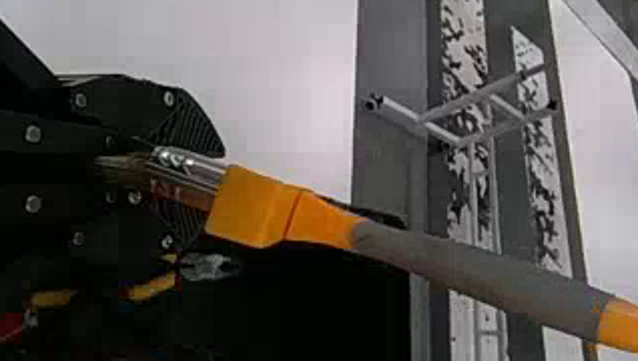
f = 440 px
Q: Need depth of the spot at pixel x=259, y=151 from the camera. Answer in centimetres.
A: Roughly 47 centimetres.
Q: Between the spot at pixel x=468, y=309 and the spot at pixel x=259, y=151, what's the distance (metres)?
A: Close to 1.57 metres.
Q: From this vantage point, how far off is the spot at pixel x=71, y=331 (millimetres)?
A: It's 322 millimetres away.
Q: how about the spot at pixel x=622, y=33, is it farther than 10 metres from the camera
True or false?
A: False
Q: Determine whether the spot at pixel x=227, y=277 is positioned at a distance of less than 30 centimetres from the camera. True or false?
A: False
